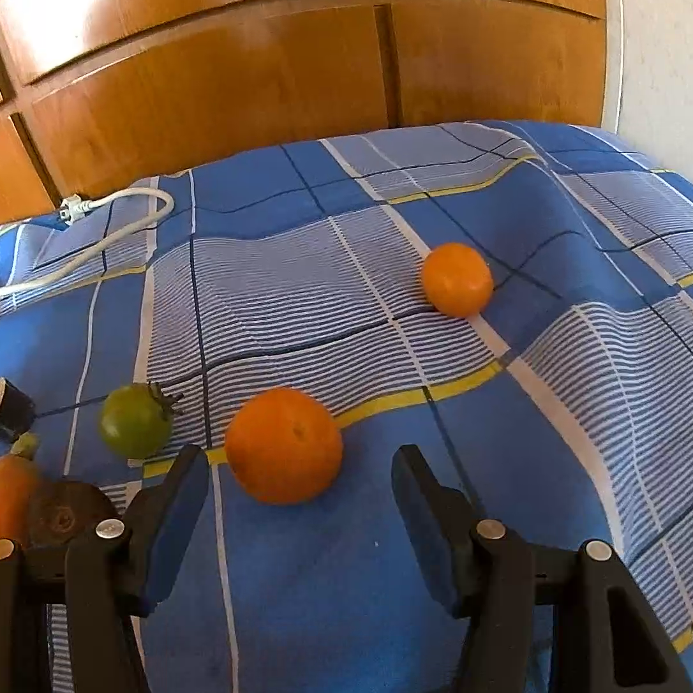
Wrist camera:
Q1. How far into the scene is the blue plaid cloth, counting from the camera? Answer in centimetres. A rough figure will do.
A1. Around 12 centimeters.

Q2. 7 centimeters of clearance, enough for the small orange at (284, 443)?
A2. Yes.

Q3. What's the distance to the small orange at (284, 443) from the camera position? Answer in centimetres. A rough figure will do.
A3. 12 centimeters, roughly.

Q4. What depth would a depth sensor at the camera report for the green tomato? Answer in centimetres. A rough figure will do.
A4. 15 centimeters, roughly.

